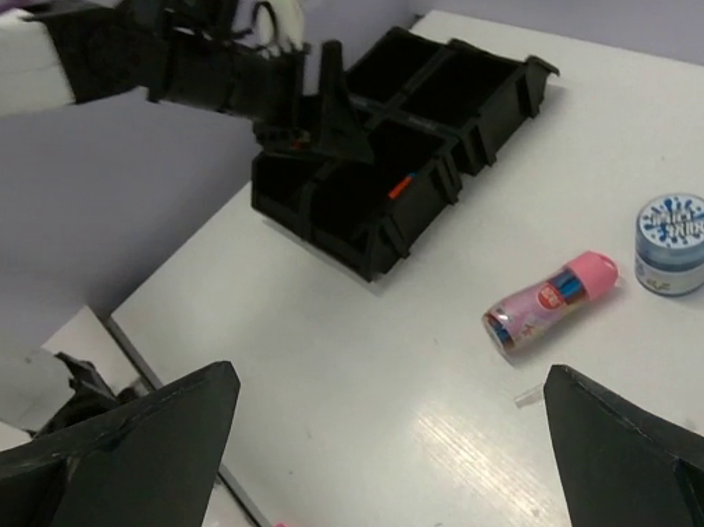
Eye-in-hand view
Looking at the pink-red cap at column 598, row 273, how wide is it (m)? Digits only.
0.036
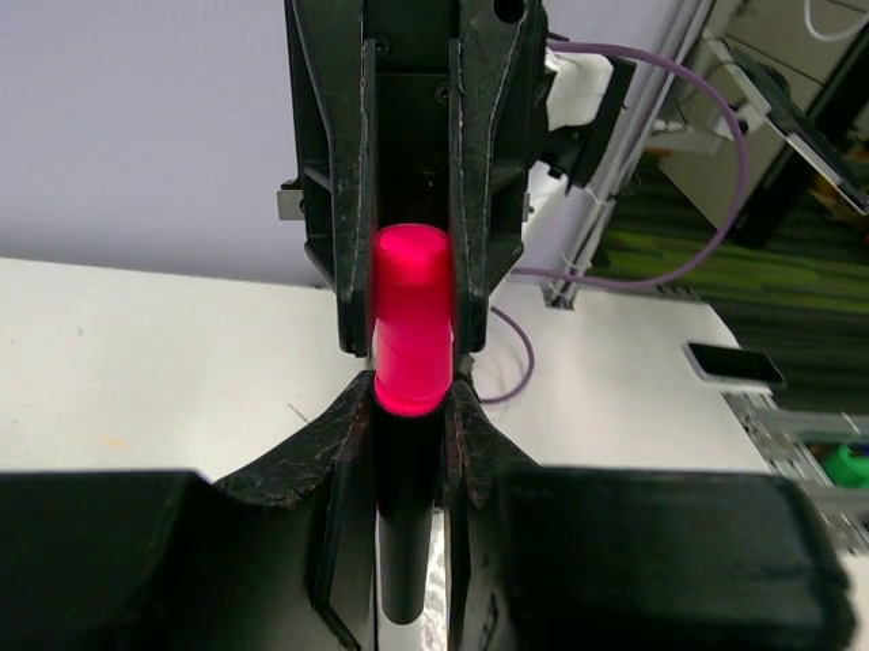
Looking at the pink tube, how wide is it (m)? Digits only.
0.015
